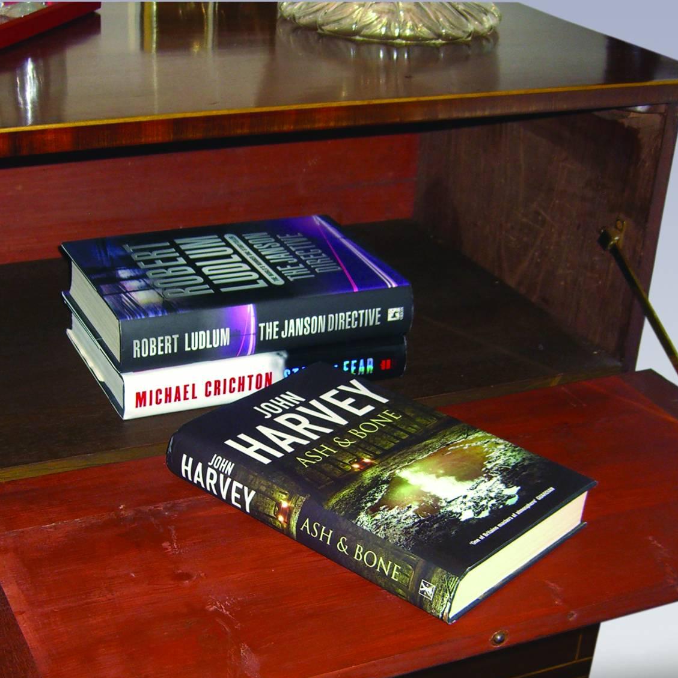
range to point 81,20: 1.7 meters.
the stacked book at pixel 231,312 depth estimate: 1.7 meters.
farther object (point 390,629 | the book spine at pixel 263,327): The book spine at pixel 263,327.
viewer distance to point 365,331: 1.7 meters.
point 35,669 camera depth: 1.4 meters.
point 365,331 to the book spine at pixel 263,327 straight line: 0.1 meters.
